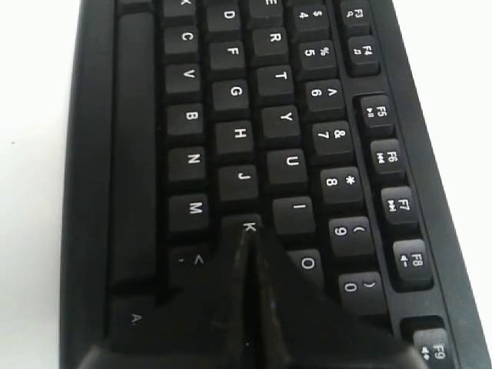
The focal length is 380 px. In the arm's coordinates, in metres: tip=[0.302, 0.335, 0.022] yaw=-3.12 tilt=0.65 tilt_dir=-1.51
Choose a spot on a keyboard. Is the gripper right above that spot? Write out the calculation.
Keyboard: pixel (255, 114)
Spot straight below the gripper: (249, 276)
Gap right in the image ~ 0.001 m
Gap up in the image ~ 0.062 m
Image right, in the arm's axes = (cos(yaw), sin(yaw)) = (cos(-3.12), sin(-3.12)) = (-1.000, -0.022)
Image up, in the arm's axes = (-sin(yaw), cos(yaw)) = (0.022, -1.000)
Move = gap right * image right + gap up * image up = 0.001 * (-1.000, -0.022) + 0.062 * (0.022, -1.000) = (0.000, -0.062) m
New position = tip + move = (0.302, 0.335) + (0.000, -0.062) = (0.302, 0.273) m
Length of the move = sqrt(0.000**2 + (-0.062)**2) = 0.062 m
Lined up (within 0.02 m)? 0.062 >= 0.02, so no
